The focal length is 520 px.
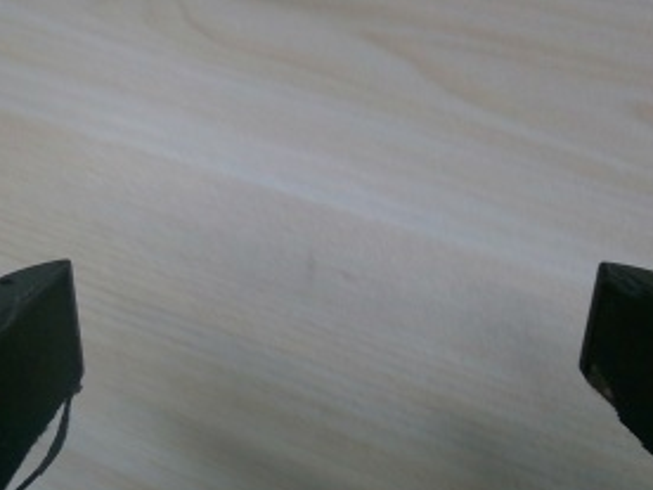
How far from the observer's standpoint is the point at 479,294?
0.501ft

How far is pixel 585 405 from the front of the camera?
0.463 ft

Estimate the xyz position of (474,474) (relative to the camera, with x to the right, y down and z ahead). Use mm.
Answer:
(36, 57, 132)

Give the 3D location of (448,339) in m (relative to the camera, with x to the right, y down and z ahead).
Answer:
(0.033, 0.026, 0.147)

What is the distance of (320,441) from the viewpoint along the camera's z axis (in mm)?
133

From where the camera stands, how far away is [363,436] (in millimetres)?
134

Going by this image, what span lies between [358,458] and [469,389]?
3.5 centimetres

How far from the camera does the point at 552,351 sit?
14.7 cm

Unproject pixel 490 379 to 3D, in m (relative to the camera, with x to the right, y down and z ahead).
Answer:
(0.044, 0.036, 0.142)

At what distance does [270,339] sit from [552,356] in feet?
0.25

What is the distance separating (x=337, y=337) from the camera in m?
0.14

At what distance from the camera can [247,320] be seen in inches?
5.72

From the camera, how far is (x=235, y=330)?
14.4 centimetres

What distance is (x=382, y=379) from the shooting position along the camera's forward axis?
0.461ft

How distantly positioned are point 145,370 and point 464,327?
0.09 metres

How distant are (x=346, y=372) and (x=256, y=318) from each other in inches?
1.15

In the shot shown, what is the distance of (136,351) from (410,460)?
0.08 metres
